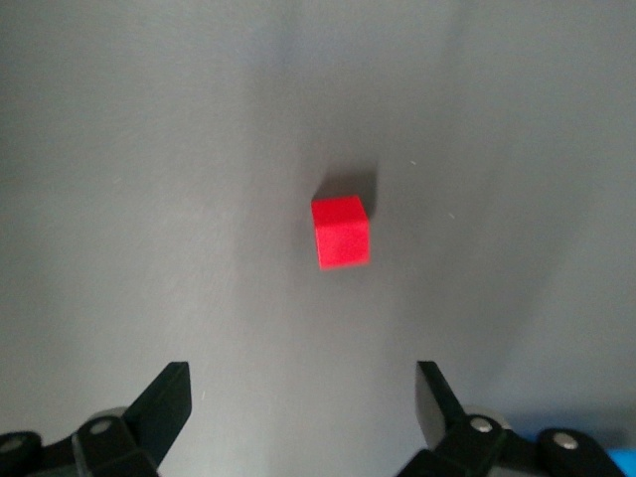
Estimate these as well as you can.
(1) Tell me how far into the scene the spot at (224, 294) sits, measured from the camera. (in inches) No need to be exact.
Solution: About 12 inches
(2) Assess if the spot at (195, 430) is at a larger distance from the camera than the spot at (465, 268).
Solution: Yes
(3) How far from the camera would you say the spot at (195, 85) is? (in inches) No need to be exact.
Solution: About 9 inches
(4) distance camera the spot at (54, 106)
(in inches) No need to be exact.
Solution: About 9 inches
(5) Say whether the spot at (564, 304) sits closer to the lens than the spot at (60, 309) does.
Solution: No
